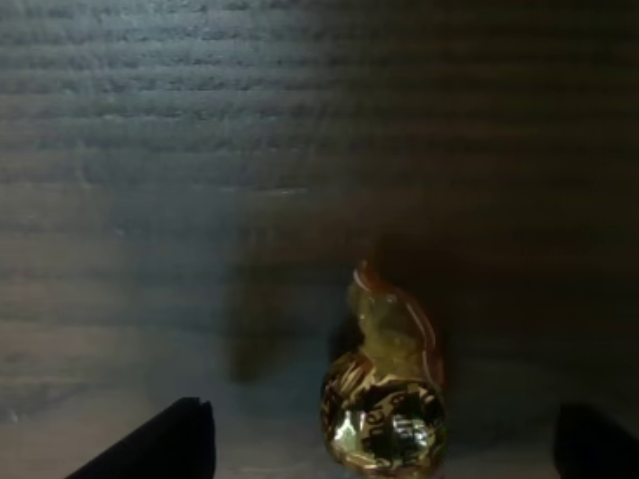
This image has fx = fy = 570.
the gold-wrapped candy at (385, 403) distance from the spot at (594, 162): 0.051 m
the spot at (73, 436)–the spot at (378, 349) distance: 0.066 m
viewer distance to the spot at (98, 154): 0.095 m
